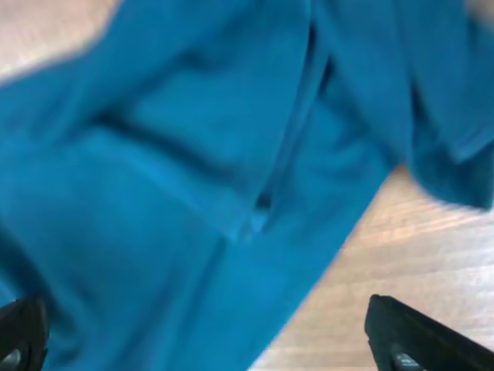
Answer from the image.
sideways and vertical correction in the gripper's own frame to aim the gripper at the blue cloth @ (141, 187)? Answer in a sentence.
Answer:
The gripper should go 5.6 cm left and 3.7 cm down.
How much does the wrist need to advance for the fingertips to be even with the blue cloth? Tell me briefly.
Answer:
Roughly 16.0 cm.
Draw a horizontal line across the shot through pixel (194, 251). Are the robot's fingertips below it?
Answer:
Yes.
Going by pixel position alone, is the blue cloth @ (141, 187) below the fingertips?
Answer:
No.
